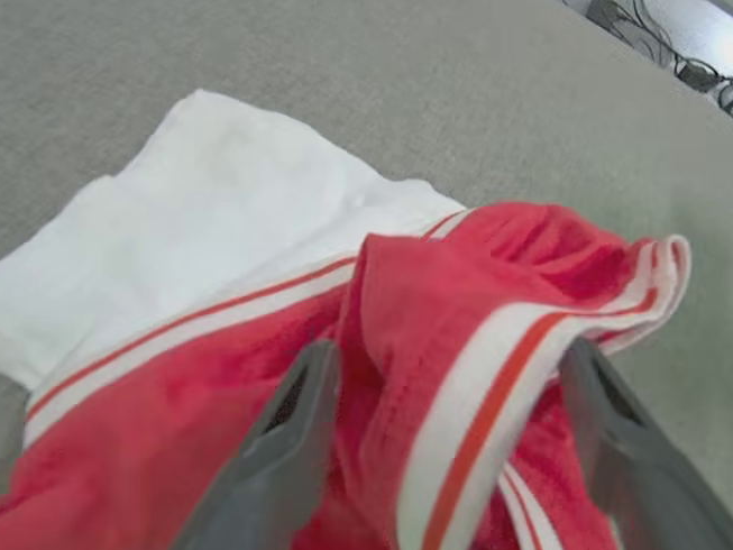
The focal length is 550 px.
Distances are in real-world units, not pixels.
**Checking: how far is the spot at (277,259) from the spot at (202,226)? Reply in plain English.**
Measured point to point, the spot at (277,259) and the spot at (202,226) are 0.029 metres apart.

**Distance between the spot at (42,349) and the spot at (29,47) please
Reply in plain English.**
The spot at (42,349) and the spot at (29,47) are 0.134 metres apart.

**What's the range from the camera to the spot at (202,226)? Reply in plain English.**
From the lens, the spot at (202,226) is about 0.202 metres away.

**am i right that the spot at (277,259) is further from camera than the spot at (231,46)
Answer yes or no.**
No

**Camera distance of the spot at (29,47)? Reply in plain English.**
The spot at (29,47) is at a depth of 0.237 metres.

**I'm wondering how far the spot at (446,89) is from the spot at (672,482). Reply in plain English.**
The distance from the spot at (672,482) to the spot at (446,89) is 0.229 metres.

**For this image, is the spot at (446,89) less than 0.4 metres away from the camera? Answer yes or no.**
Yes

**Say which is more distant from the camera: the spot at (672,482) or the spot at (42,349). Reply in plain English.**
Of the two, the spot at (672,482) and the spot at (42,349), the farther is the spot at (42,349).

